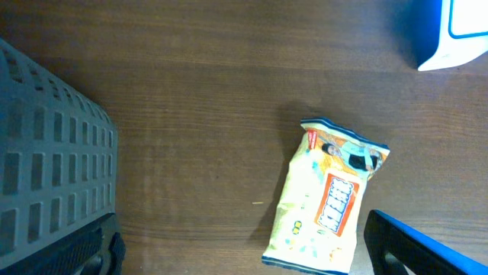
how much further forward from the jaw tips to the grey perforated basket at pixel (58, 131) Estimated 11.3 cm.
State whether the snack bag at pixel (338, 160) appears left or right of the gripper. That's right.
How far forward, along the gripper's axis, is the snack bag from the tips of the jaws? The snack bag is 22.0 cm ahead.
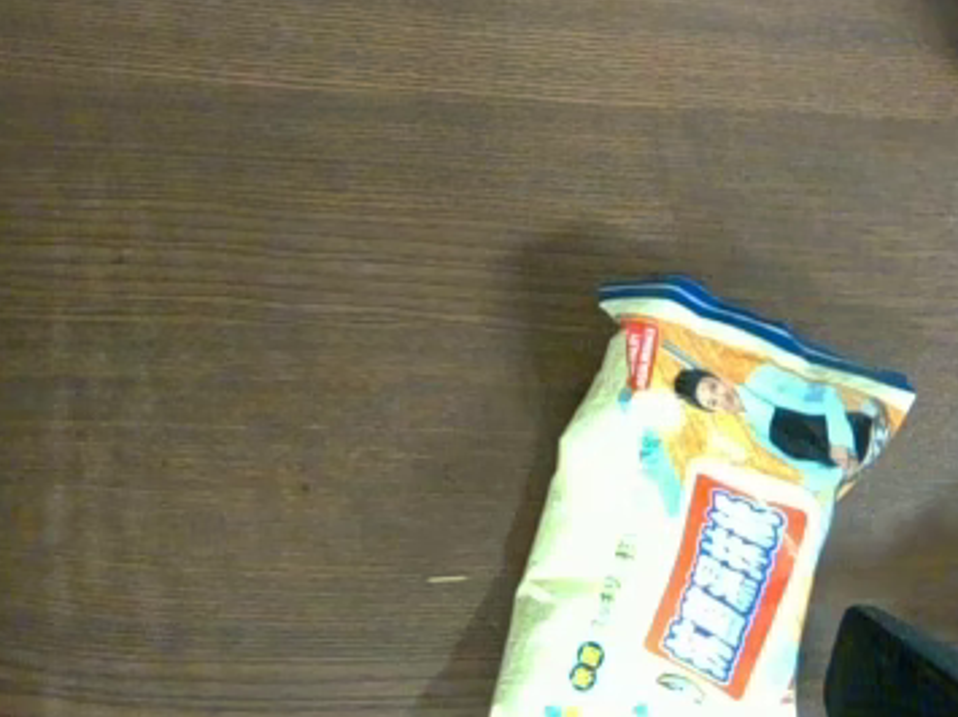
how much further forward from the jaw tips to the snack bag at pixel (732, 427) Estimated 22.1 cm.
State whether the snack bag appears left or right of the gripper. That's right.
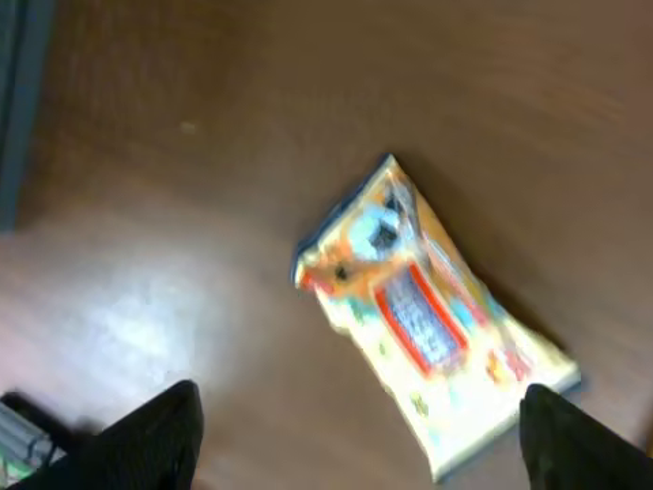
how much further forward from the jaw tips to the snack bag at pixel (459, 360) Estimated 19.6 cm.
State whether the snack bag at pixel (459, 360) appears left or right of the gripper. That's right.
